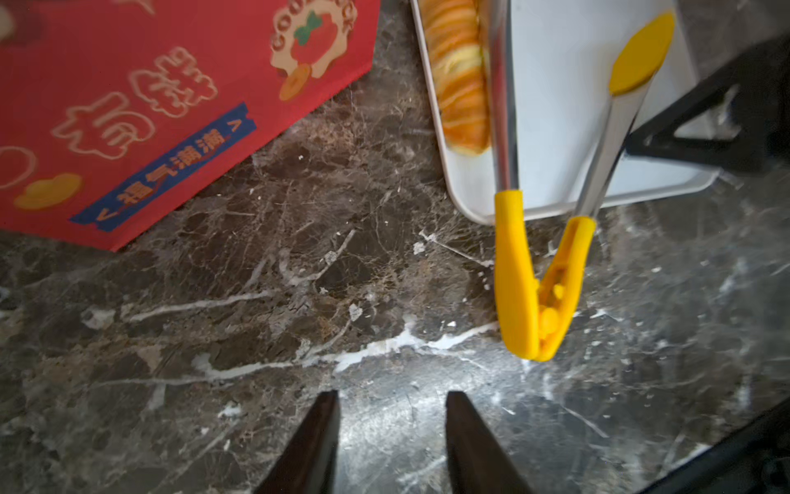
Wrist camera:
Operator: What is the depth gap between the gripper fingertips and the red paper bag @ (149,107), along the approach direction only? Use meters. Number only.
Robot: 0.065
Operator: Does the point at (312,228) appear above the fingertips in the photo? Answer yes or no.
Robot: yes
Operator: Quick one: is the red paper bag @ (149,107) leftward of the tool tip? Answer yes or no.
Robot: yes
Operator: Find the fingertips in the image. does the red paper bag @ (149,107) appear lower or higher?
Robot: higher
